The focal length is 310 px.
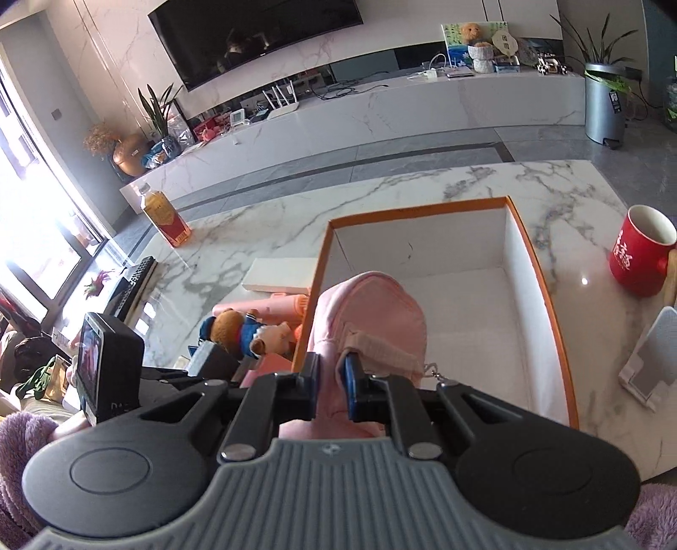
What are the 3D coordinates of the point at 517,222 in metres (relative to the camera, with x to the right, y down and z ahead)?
(0.185, -0.062, 0.278)

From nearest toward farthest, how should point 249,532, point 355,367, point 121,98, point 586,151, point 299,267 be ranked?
1. point 249,532
2. point 355,367
3. point 299,267
4. point 586,151
5. point 121,98

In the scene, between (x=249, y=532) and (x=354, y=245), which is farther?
(x=354, y=245)

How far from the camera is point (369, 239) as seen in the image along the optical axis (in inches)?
15.07

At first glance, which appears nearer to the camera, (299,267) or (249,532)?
(249,532)

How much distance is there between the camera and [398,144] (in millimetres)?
1555

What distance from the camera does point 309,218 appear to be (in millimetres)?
600

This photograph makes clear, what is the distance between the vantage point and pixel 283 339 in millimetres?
379

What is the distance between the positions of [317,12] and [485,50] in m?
0.914

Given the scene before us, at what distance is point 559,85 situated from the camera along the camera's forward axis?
111.1 cm

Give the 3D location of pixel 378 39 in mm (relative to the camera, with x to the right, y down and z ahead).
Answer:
(248, -1372, 1372)

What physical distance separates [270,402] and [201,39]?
2.133 m

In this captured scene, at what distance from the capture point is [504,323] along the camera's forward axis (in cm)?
32.8

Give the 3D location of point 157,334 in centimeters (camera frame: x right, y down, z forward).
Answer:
(-33.2, 9.4, 52.5)

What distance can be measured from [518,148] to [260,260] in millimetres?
1386

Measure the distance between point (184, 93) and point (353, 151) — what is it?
50.89 inches

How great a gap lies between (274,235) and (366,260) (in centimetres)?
25.5

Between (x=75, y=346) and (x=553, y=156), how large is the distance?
1.824 m

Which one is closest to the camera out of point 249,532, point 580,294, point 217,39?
point 249,532

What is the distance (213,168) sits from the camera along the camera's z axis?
1.942m

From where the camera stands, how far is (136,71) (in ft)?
5.132

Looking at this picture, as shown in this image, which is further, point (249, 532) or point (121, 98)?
point (121, 98)

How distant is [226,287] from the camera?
54.3 centimetres
